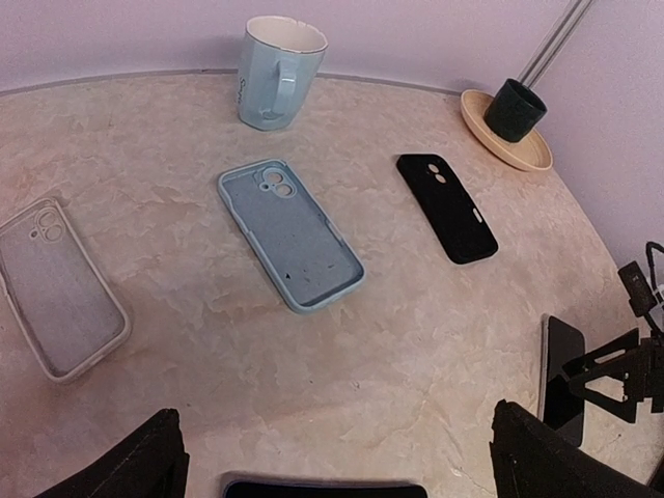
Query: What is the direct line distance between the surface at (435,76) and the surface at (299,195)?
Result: 445 mm
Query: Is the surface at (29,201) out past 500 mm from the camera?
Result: nope
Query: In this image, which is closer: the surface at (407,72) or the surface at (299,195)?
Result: the surface at (299,195)
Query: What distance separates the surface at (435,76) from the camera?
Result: 617 mm
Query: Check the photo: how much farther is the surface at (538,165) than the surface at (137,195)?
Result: 273 mm
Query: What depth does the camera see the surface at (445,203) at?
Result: 414 mm
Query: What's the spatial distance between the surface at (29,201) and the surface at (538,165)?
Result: 717 mm
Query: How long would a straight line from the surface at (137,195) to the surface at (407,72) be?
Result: 502 mm
